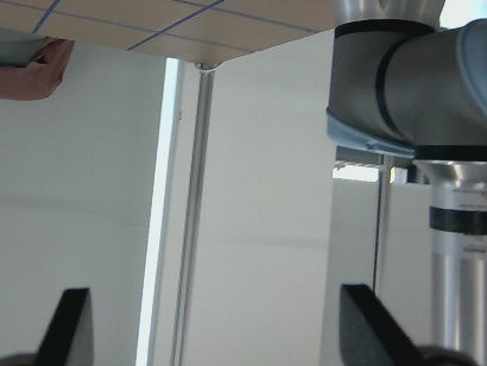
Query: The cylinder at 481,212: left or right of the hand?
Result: Right.
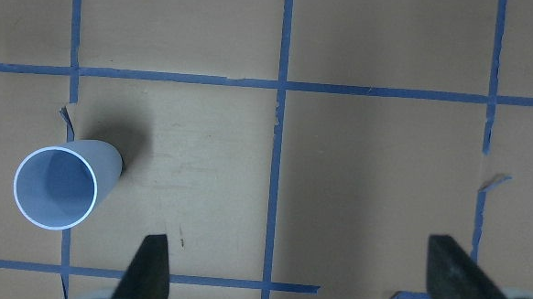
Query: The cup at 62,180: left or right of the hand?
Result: Left.
